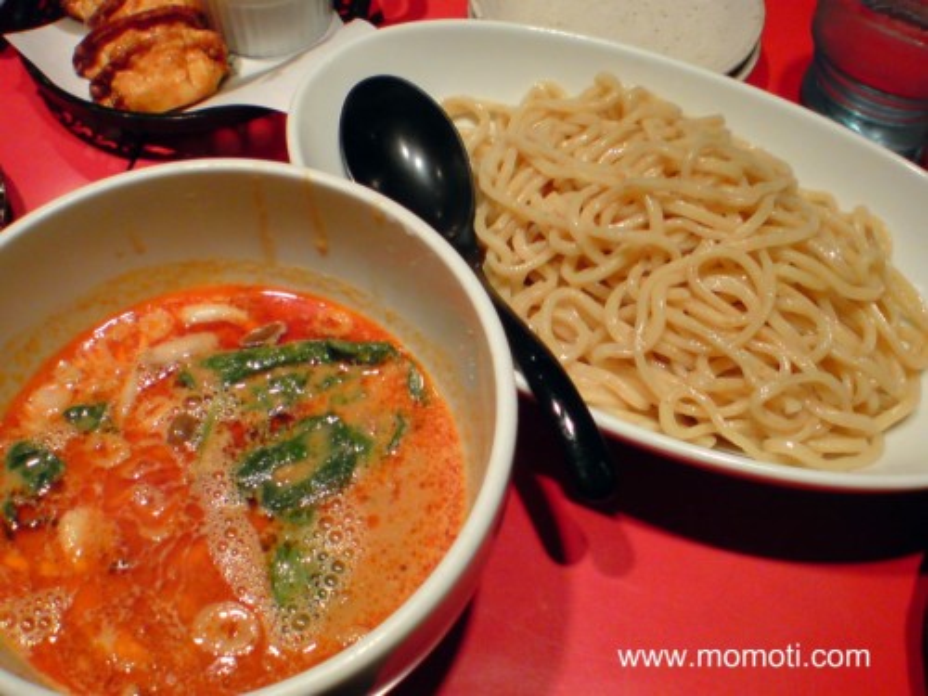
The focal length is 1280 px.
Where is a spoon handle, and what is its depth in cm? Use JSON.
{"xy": [561, 407], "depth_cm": 42.8}
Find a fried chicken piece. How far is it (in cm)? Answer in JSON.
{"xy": [153, 60], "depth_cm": 56.1}
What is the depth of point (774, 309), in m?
0.512
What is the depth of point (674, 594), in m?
0.450
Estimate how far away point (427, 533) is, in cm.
39.1
